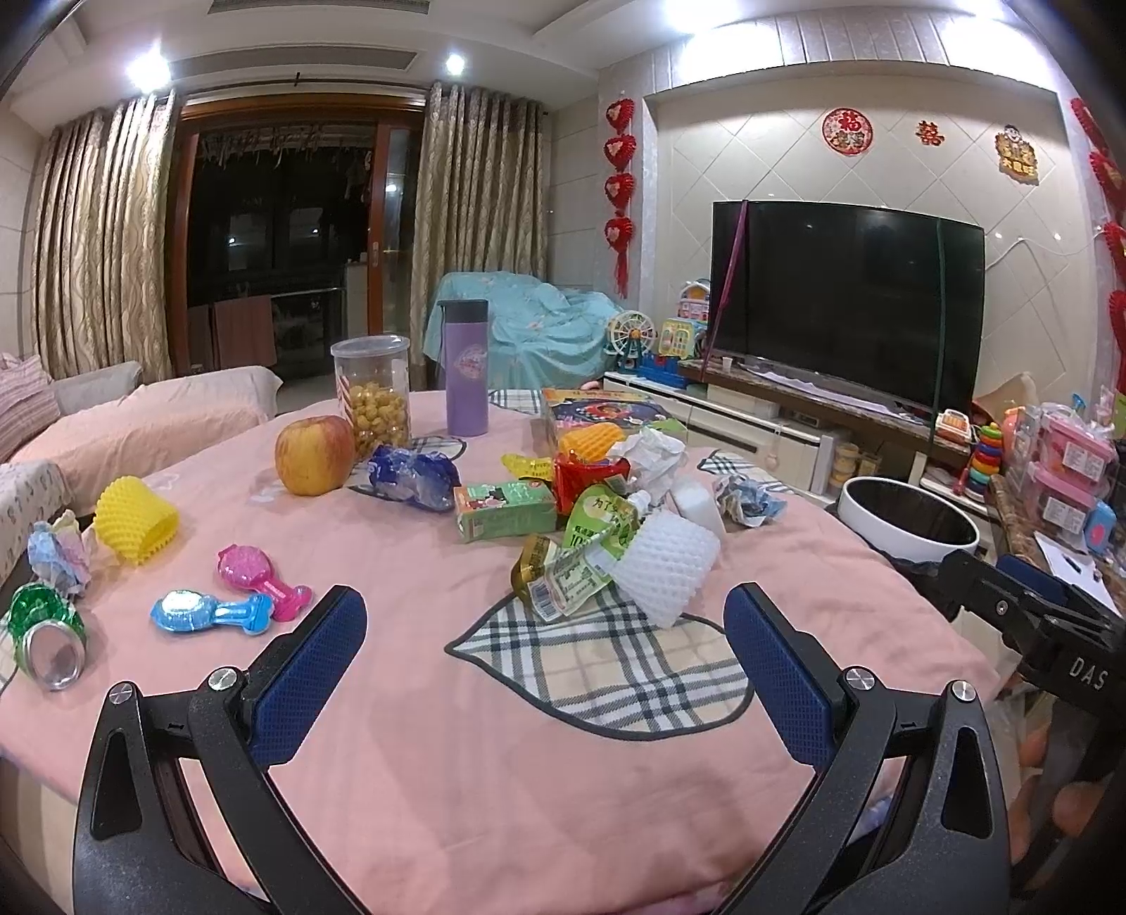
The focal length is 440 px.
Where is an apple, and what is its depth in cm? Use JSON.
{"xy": [314, 452], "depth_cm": 39.7}
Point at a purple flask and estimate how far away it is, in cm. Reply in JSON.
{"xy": [463, 316], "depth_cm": 56.2}
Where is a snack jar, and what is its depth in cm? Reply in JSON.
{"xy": [373, 376], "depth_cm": 49.5}
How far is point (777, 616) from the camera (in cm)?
8.5
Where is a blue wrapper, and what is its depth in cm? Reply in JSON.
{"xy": [400, 474], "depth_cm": 38.1}
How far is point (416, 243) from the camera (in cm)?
233.3
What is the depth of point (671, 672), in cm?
23.3
